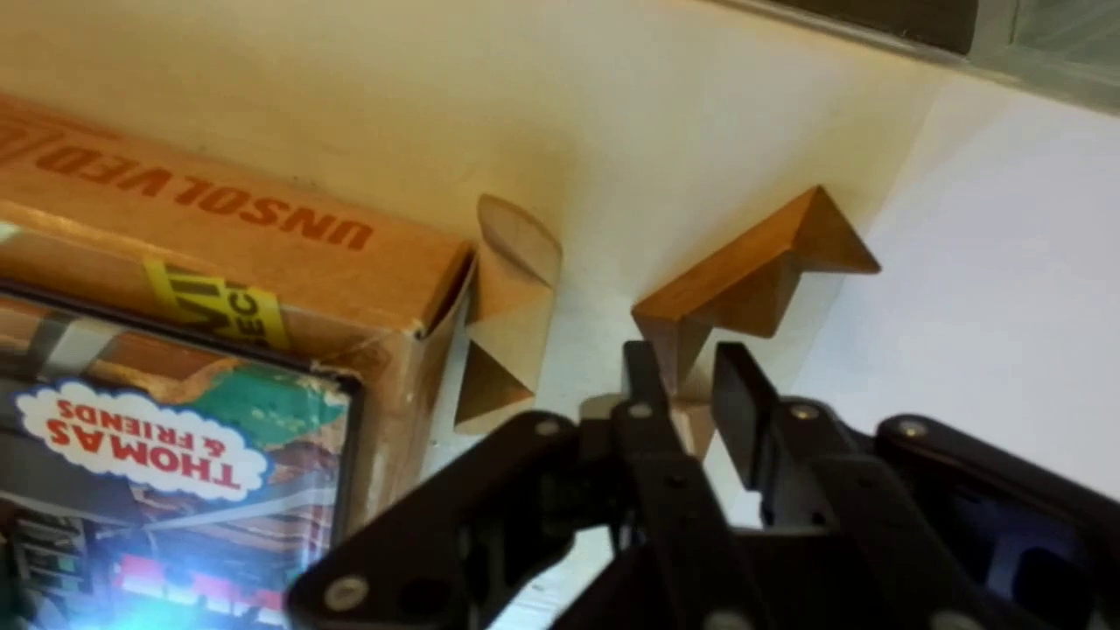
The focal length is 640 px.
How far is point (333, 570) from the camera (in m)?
0.085
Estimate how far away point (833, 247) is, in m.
0.169
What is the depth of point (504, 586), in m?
0.108
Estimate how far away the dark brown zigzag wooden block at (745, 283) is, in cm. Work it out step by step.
True span ≈ 2.9 cm
Edge pixels: (723, 247), (775, 332)
Apparent span = √((775 − 723)² + (332 − 247)²) = 100 px
Depth = focal length × true span ÷ apparent span = 640 × 2.9 ÷ 100 = 18.6 cm
